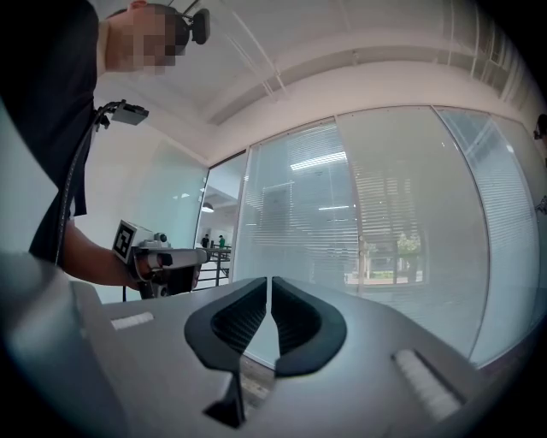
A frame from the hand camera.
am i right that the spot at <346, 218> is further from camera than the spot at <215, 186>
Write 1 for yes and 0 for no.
0

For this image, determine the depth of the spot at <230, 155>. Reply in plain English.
65.5 inches.

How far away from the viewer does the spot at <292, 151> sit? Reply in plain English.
The spot at <292, 151> sits about 45.6 inches away.

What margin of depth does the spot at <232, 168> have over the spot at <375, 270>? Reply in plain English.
42.1 inches.

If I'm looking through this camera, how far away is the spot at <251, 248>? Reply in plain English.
Roughly 43.3 inches from the viewpoint.

